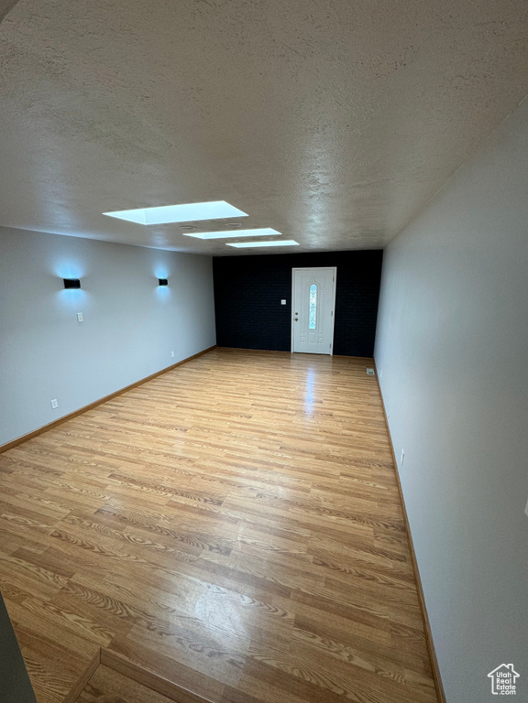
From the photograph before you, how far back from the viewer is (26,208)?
6.81ft

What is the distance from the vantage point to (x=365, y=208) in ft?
7.20

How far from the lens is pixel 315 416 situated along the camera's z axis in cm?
367

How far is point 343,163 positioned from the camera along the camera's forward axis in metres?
1.30

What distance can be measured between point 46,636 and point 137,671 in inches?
21.7

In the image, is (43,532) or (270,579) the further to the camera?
(43,532)

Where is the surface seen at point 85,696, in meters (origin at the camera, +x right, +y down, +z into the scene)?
(-0.77, 1.49, 1.21)

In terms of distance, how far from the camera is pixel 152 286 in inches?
193

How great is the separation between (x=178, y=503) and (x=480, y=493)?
205cm

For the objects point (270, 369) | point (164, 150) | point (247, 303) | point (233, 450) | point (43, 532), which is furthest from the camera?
point (247, 303)

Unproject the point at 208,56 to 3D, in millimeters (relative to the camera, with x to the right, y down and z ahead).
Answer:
(-130, -693, 656)

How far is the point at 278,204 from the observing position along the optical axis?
6.68 feet

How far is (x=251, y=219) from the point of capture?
2508 millimetres

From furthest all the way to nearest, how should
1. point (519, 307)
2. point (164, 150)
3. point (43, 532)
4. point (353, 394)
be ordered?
point (353, 394) → point (43, 532) → point (164, 150) → point (519, 307)

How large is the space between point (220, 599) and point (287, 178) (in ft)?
7.74

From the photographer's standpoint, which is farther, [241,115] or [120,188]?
[120,188]

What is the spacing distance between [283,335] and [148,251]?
10.9 feet

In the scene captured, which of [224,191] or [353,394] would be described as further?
[353,394]

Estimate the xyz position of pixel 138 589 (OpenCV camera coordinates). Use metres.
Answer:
(-0.73, 1.39, 1.62)

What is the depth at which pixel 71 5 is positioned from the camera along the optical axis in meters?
0.51

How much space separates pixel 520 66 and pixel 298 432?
3.08 metres

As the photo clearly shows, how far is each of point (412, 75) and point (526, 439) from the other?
1.01m

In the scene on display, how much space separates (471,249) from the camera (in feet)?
4.00
